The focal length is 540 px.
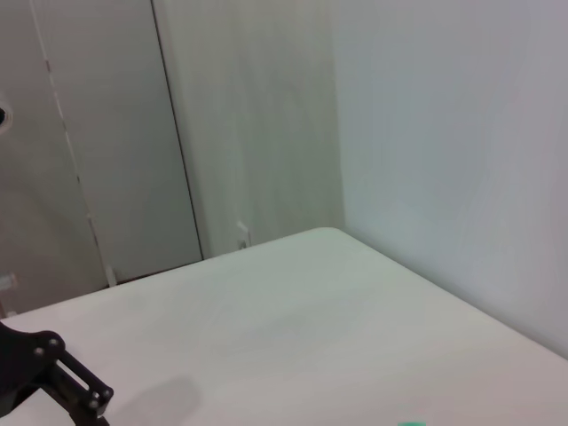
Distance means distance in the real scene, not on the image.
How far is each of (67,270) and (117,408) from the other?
6.208 ft

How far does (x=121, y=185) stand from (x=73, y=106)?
34.8 centimetres

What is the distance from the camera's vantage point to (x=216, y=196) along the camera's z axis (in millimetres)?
1924

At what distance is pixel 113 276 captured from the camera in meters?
2.278

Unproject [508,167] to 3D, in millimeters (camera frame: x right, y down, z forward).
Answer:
(193, -42, 480)

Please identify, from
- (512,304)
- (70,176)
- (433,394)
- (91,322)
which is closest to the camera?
(433,394)

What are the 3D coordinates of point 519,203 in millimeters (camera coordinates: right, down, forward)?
(203, -10, 479)

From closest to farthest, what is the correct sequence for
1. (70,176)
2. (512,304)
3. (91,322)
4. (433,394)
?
(433,394) → (512,304) → (91,322) → (70,176)

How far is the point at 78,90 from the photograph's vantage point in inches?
78.81

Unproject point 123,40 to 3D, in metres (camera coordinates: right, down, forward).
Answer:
(-0.616, -0.647, 2.011)

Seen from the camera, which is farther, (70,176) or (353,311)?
(70,176)

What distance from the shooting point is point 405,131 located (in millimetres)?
601

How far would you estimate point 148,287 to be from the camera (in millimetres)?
666

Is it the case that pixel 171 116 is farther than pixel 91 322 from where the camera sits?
Yes

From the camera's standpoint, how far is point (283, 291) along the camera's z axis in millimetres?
625

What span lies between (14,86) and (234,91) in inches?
36.57

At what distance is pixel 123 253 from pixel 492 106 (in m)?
2.005

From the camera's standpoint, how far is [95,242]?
2207mm

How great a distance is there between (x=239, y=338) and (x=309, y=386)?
105 millimetres

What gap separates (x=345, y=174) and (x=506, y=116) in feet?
0.989

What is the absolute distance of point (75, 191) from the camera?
83.27 inches

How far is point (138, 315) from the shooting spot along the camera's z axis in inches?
23.73

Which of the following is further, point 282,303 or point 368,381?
point 282,303
